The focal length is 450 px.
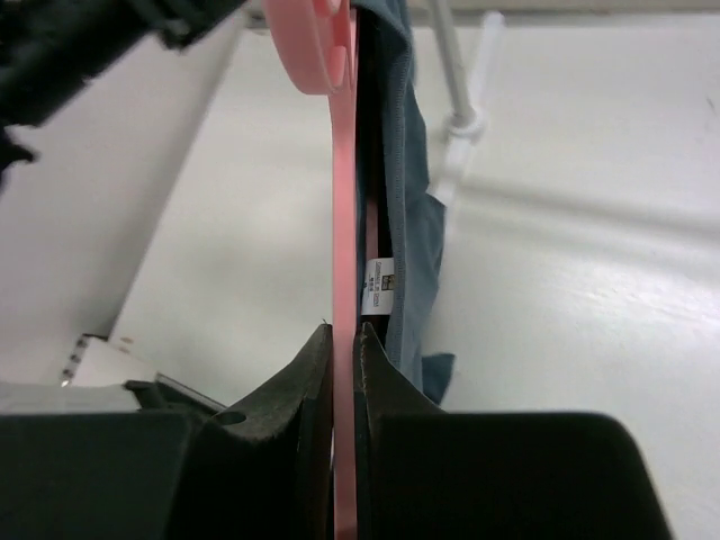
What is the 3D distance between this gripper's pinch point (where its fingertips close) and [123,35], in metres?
0.261

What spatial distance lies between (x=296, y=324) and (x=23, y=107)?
0.461 m

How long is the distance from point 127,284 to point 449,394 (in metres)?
0.662

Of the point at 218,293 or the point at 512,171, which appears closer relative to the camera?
the point at 512,171

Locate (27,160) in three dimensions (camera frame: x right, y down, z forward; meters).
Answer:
(-0.226, -0.076, 0.297)

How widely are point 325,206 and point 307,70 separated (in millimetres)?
630

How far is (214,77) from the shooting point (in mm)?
925

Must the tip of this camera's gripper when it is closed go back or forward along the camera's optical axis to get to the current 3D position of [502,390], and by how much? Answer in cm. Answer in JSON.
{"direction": "forward", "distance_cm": 39.9}

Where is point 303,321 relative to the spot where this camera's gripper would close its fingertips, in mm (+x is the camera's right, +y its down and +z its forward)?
(-85, 54, 532)

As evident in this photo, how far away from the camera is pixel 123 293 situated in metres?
0.871

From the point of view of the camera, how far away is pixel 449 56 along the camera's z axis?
1.676ft

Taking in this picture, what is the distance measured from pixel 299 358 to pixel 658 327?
0.530m

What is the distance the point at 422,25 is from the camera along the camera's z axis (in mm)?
753

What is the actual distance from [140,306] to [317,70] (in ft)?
2.717

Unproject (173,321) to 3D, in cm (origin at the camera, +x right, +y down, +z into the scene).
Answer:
(-33.1, 8.4, 77.7)

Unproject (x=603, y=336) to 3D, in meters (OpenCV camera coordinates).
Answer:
(0.286, 0.075, 0.522)

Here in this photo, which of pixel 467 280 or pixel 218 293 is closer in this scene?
pixel 467 280

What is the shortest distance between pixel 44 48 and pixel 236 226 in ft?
1.705

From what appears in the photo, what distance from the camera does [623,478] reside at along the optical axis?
32 mm

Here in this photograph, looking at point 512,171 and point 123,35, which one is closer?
point 123,35

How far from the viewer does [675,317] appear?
50.0 cm

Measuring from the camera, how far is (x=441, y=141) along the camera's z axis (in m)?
0.674

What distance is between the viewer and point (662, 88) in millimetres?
576

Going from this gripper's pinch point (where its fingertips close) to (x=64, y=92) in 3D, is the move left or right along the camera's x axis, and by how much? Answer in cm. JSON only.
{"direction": "left", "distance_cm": 18.8}

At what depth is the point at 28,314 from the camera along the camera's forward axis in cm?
75.4

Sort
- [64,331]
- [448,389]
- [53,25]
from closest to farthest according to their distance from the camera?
1. [53,25]
2. [448,389]
3. [64,331]

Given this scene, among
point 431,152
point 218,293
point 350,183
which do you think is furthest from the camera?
point 218,293
